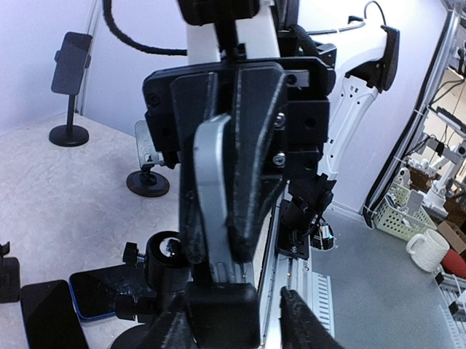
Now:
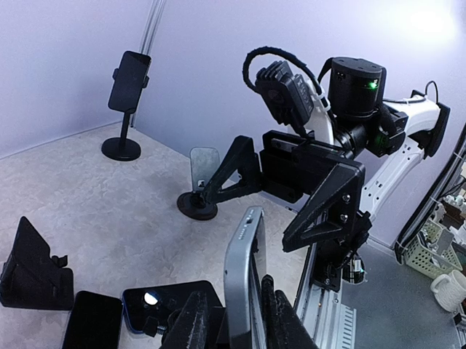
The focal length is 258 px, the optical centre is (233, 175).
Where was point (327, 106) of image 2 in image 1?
moved
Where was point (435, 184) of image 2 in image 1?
[397, 143]
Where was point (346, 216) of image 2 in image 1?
moved
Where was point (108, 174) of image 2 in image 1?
[55, 160]
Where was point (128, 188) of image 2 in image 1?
[75, 172]
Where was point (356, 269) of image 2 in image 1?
[324, 235]
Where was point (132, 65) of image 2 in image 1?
[74, 45]
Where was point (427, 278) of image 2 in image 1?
[401, 240]
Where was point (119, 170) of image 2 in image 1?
[66, 156]
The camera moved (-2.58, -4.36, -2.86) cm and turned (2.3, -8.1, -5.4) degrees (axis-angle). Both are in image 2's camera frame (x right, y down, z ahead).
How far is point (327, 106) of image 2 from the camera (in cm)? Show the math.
In image 1: it moved, so can't triangulate
Depth ≈ 20.5 cm
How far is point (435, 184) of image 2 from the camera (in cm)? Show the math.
In image 1: (397, 143)
Lens distortion: too large to triangulate
Depth ≈ 58.0 cm
